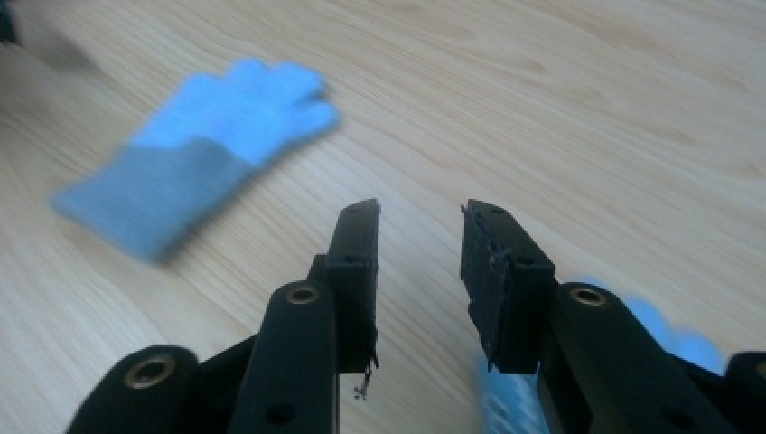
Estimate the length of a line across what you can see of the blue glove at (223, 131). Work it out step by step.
Physical size ~ 12.8 cm
Endpoints: (94, 233), (304, 68)
Size in pixels = sqrt((304 - 94)**2 + (233 - 68)**2) = 267 px
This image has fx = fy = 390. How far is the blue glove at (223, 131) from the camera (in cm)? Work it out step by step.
Distance = focal length * physical size / size in pixels = 390 * 12.8 / 267 = 18.7 cm
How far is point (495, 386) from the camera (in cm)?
13.9
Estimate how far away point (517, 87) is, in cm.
22.2
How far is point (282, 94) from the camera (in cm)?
20.3
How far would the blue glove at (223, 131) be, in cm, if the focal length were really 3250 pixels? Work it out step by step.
Distance = focal length * physical size / size in pixels = 3250 * 12.8 / 267 = 155.8 cm
